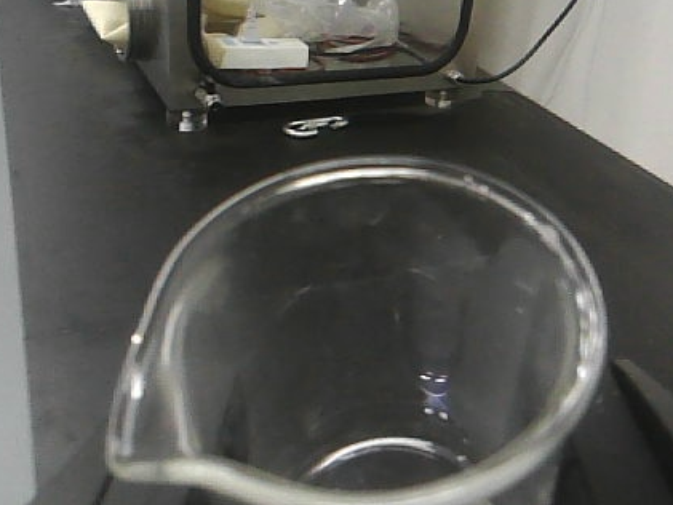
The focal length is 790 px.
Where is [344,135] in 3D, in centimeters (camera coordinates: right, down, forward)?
(1.1, -15.8, 105.6)

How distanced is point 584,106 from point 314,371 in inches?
42.34

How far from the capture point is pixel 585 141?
109.4 centimetres

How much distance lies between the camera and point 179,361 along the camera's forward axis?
0.107m

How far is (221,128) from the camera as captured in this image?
1051mm

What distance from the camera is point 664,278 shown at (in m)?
0.789

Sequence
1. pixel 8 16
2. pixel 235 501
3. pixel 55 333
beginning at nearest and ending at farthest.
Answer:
pixel 235 501
pixel 55 333
pixel 8 16

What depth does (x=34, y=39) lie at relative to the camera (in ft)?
4.336

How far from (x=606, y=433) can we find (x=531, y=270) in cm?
2.9

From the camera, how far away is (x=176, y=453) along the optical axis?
9.6 cm

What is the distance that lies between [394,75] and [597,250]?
41.7 cm

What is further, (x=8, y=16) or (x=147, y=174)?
(x=8, y=16)

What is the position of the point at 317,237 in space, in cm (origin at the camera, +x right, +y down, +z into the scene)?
(-0.3, -0.2, 13.1)

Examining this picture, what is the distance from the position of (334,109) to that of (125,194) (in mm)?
357

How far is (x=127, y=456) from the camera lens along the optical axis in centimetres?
9.3

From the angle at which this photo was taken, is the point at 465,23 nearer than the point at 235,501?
No

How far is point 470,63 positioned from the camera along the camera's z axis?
45.08 inches

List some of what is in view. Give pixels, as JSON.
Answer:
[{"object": "beaker", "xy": [357, 382]}]
